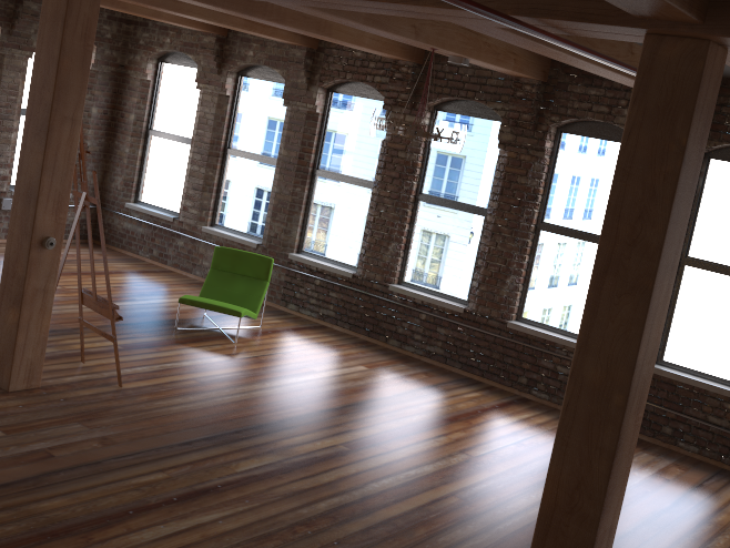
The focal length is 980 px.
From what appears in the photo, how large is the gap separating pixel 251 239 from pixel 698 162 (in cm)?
823

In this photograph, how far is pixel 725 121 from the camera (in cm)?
888

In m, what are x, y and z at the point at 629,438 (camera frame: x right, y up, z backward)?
(1.23, -0.77, -4.73)

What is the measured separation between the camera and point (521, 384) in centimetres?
1012

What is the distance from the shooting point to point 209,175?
12511 millimetres

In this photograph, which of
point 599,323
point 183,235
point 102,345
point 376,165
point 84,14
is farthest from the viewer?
point 183,235

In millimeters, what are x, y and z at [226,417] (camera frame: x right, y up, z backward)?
(-1071, -1110, -7627)

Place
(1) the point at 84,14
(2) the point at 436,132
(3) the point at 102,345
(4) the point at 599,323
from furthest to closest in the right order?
(3) the point at 102,345 > (2) the point at 436,132 > (1) the point at 84,14 > (4) the point at 599,323

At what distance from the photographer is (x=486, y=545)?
20.7 feet

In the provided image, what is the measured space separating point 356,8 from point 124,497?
3.20 m

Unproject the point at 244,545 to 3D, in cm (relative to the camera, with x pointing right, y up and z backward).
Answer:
(-68, -152, -559)

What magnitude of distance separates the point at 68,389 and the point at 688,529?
469cm

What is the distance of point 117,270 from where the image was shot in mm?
12203

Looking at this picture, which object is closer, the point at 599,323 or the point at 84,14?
the point at 599,323

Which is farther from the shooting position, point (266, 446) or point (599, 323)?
point (266, 446)

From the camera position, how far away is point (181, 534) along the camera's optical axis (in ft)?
18.2

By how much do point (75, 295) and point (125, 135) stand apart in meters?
3.57

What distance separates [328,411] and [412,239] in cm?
317

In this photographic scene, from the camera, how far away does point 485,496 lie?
7.12 meters

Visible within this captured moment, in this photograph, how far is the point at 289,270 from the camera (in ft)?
38.6

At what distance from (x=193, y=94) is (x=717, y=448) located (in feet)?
25.2

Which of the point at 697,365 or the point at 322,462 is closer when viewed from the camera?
the point at 322,462

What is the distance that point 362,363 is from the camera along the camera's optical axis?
1010 centimetres
